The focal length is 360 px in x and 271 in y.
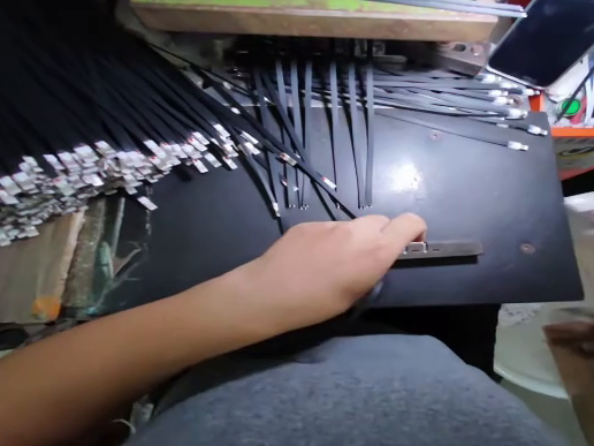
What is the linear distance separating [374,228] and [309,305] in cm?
7.2

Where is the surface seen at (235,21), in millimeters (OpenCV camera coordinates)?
(-43, -194, 257)

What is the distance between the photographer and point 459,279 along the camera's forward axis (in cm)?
31.1

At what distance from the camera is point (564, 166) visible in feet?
1.647

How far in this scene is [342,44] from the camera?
334mm

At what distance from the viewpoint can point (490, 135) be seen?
33.7 centimetres

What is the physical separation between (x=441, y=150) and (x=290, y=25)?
198mm

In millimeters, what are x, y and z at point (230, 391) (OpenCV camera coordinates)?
(-35, 123, 217)

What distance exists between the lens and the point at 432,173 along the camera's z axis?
334mm

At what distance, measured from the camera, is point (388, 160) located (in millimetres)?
341

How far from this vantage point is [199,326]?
20.4 centimetres

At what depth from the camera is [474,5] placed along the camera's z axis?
233mm

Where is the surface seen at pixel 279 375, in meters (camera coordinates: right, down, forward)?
(-0.008, 0.121, 0.228)

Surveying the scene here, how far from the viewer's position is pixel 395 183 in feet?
1.098
